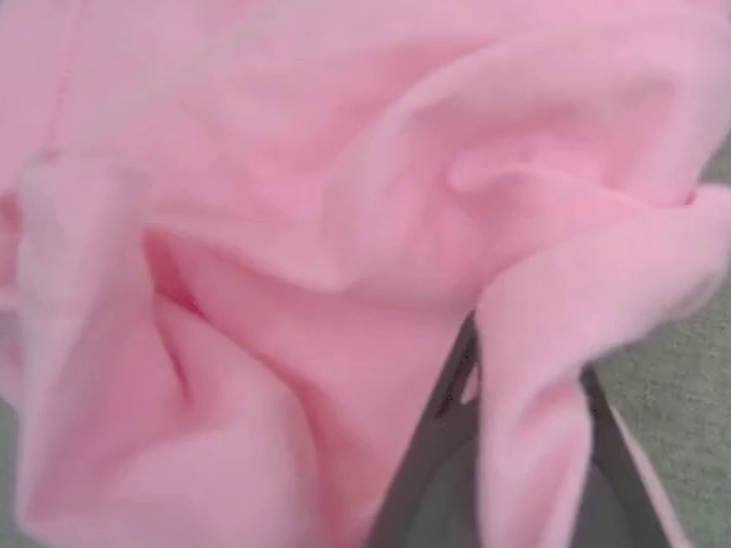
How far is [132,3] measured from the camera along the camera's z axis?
15.1 cm

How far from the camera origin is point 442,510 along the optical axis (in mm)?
66

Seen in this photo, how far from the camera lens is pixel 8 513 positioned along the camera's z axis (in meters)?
0.191

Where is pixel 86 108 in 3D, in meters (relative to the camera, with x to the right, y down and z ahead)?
(-0.060, -0.036, 0.148)

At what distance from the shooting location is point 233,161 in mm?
126

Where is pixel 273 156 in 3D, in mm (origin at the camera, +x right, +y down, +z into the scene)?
(-17, -22, 123)

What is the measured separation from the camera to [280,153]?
123 millimetres

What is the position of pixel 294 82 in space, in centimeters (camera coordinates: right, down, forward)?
(-1.3, -3.5, 11.9)

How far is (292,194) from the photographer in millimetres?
124

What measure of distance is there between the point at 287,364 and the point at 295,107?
4.9cm

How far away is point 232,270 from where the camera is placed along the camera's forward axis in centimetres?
12.5

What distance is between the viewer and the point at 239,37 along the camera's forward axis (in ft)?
0.415

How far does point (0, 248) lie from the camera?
14.0cm
